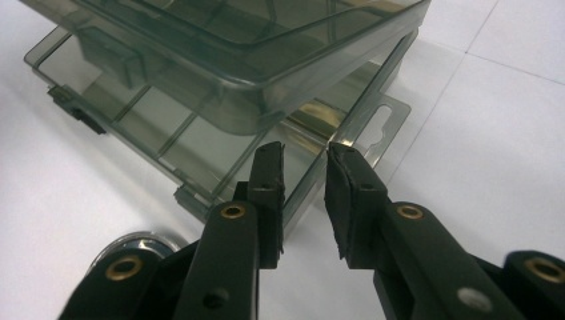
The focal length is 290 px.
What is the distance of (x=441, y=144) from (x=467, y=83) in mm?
43

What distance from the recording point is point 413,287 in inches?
2.18

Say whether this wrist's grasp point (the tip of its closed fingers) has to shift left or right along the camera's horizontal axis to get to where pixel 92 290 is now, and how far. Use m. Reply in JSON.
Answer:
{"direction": "left", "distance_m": 0.043}

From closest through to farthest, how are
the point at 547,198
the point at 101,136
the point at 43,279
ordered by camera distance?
the point at 547,198
the point at 43,279
the point at 101,136

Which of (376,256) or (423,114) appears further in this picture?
(423,114)

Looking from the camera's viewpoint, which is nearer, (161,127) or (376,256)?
(376,256)

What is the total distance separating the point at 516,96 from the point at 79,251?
0.261 metres

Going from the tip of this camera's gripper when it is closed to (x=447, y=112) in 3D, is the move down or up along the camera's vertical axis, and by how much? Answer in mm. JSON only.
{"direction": "up", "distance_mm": 35}

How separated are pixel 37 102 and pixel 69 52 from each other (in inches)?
2.32

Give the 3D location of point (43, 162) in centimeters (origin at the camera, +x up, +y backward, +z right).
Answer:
(-0.1, -19.7, -16.3)

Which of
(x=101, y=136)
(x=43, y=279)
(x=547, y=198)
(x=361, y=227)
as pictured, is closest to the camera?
(x=361, y=227)

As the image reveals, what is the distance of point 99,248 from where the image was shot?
165 millimetres

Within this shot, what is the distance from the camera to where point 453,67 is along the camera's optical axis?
0.171 meters

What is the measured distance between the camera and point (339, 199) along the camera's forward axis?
8.8cm

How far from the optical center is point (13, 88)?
0.231 metres

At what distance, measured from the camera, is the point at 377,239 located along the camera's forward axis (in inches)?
3.01

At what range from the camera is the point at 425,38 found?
0.182m

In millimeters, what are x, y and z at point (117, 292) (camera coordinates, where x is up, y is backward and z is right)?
(-24, -52, -29)

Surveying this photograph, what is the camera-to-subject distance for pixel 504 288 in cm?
5.9

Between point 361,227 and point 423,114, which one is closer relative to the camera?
point 361,227

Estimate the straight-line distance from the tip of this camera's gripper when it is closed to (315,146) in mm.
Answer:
54

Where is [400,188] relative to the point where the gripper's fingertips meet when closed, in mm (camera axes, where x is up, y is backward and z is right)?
(-6, -37, 52)

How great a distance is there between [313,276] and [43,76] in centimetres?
19.3

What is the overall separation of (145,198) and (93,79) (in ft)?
0.373

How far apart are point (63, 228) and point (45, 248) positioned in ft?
0.046

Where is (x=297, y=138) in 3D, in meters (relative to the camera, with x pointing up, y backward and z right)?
(0.013, -0.167, 0.010)

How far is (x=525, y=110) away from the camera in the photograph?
0.154 m
